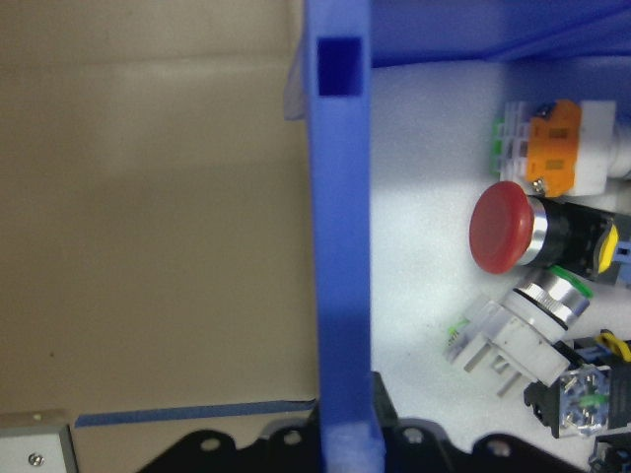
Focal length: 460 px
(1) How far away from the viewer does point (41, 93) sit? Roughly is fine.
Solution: 29cm.
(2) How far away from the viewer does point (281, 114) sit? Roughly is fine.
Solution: 30cm.
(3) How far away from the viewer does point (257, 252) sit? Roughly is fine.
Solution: 31cm.
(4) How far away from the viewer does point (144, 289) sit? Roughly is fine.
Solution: 32cm.
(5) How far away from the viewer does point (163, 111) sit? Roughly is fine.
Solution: 29cm.
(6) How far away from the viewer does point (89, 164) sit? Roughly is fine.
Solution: 30cm.
